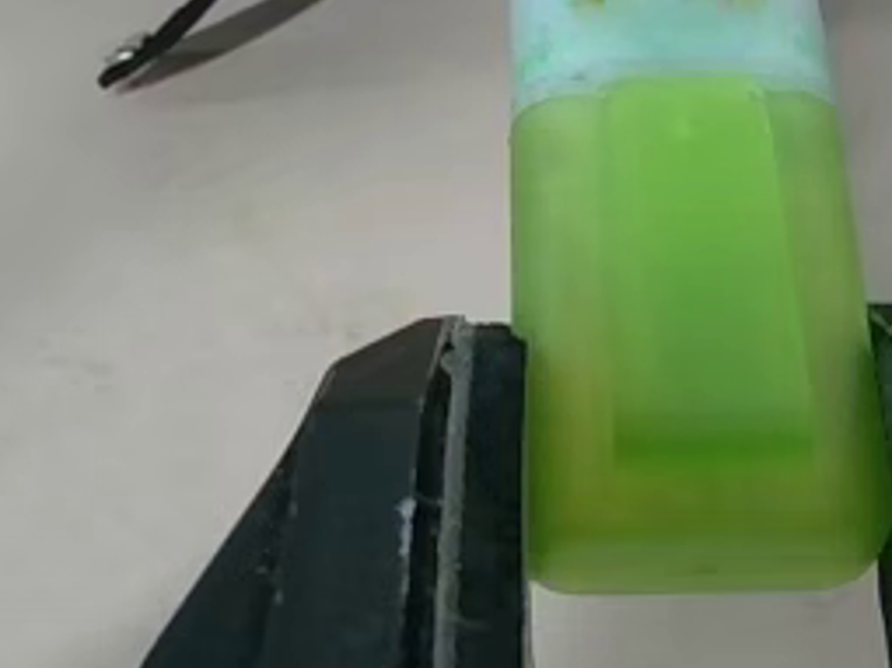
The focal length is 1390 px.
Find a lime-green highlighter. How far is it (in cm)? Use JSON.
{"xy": [683, 253], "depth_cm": 9.1}
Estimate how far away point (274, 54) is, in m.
0.21
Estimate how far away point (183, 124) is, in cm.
20.3
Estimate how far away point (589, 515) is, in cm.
8.5
